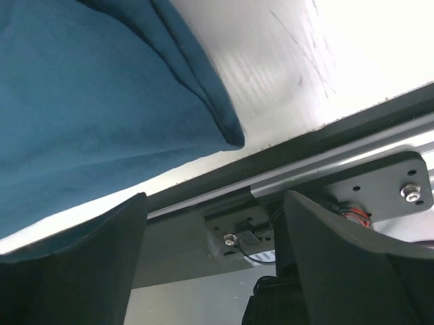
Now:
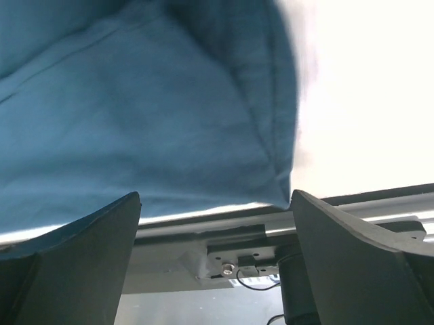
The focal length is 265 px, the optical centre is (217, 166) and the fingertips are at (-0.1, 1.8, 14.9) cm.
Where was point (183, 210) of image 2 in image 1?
[156, 173]
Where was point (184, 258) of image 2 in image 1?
[192, 235]
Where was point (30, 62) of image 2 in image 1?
out of view
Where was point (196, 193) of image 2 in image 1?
[151, 147]
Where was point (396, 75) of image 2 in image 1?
out of view
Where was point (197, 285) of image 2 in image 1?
[216, 266]
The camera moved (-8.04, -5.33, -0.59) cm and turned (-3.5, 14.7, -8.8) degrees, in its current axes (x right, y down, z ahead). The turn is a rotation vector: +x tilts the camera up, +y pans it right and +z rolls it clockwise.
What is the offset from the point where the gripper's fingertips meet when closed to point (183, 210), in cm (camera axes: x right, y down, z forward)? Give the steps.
Match in image 1: (156, 173)
Lens distortion: small
Corrected for the turn = (156, 173) rotated by (3.5, -14.7, 8.8) degrees = (79, 141)
Disparity in x = 79 - 183 = -104 px
Pixels from centre = 79 - 217 = -138 px
Depth = (focal length · move right - pixels from centre · move ahead) / disparity = (265 · (-8.04) - (-138) · (-0.59)) / (-104) = (-2130.6 - 81.42) / (-104) = -2212.02 / (-104) = 21.3 cm
Right of the camera = (x - centre x) · depth / focal length = (183 - 217) · 21.3 / 265 = -2.7 cm
Down from the camera = (y - centre y) · depth / focal length = (210 - 166) · 21.3 / 265 = 3.5 cm
From the fingertips = (right, down, depth) - fingertips = (-2.7, 3.5, 21.3) - (-0.1, 1.8, 14.9) = (-2.6, 1.7, 6.4) cm
Between the fingers? no
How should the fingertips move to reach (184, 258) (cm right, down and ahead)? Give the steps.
Match in image 1: (192, 235)
Lens distortion: small
Corrected for the turn = (192, 235) rotated by (3.5, -14.7, 8.8) degrees = (111, 212)
Disparity in x = 111 - 184 = -73 px
Pixels from centre = 111 - 217 = -106 px
Depth = (focal length · move right - pixels from centre · move ahead) / disparity = (265 · (-8.04) - (-106) · (-0.59)) / (-73) = (-2130.6 - 62.54) / (-73) = -2193.14 / (-73) = 30.0 cm
Right of the camera ≈ -3.8 cm
Down from the camera ≈ 10.6 cm
From the fingertips = (right, down, depth) - fingertips = (-3.8, 10.6, 30.0) - (-0.1, 1.8, 14.9) = (-3.7, 8.8, 15.1) cm
Between the fingers? no
